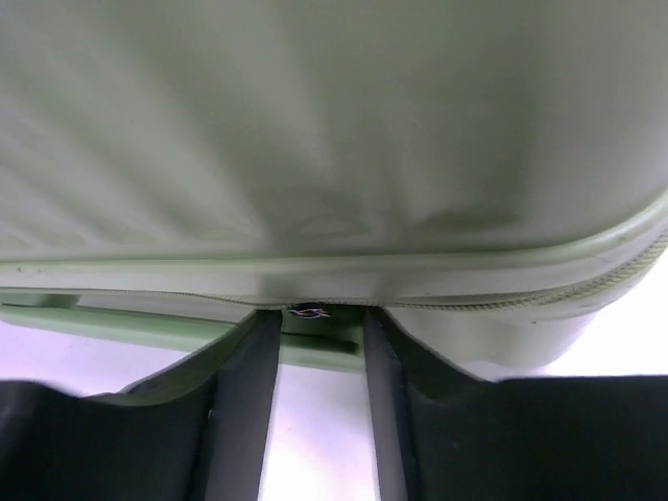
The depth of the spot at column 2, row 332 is 34.6 cm.
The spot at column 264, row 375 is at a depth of 11.4 cm.
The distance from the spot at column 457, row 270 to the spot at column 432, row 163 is 3.1 cm.
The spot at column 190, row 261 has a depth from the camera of 13.0 cm.
